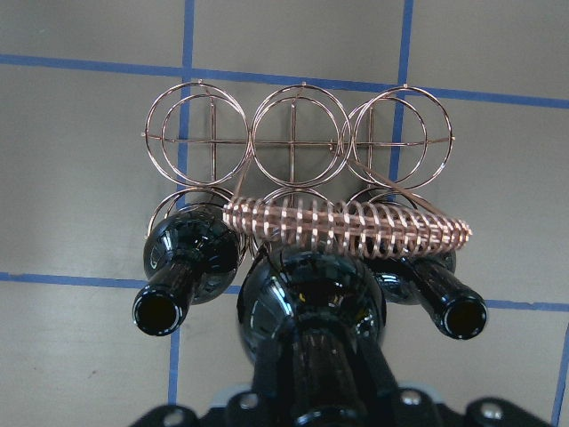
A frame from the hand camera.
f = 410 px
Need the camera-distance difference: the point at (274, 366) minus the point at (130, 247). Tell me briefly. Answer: Close to -33.2 centimetres.
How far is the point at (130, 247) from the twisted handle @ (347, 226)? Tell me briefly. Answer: ~38.3 centimetres
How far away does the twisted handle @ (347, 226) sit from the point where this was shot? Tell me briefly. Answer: The twisted handle @ (347, 226) sits about 14.4 centimetres away.
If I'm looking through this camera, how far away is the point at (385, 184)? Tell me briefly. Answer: Roughly 43.8 centimetres from the viewpoint.
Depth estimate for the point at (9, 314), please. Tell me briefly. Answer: Roughly 47.1 centimetres.
